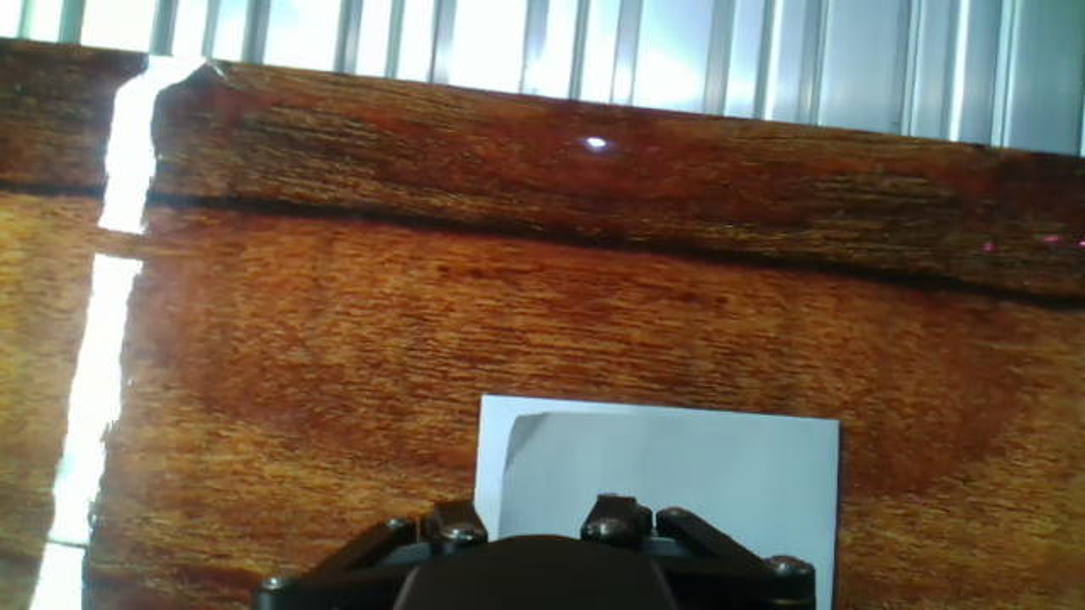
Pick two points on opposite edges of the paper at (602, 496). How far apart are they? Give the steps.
True span ≈ 14.9 cm
Edges: (477, 487), (834, 514)
Span in pixels = √((834 − 477)² + (514 − 487)²) = 358 px
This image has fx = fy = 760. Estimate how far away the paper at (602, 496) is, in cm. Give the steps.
Distance = focal length × true span ÷ span in pixels = 760 × 14.9 ÷ 358 = 31.6 cm
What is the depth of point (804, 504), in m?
0.320
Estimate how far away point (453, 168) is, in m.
0.327
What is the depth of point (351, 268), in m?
0.325
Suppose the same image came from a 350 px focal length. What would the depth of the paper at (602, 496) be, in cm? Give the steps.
Distance = focal length × true span ÷ span in pixels = 350 × 14.9 ÷ 358 = 14.6 cm
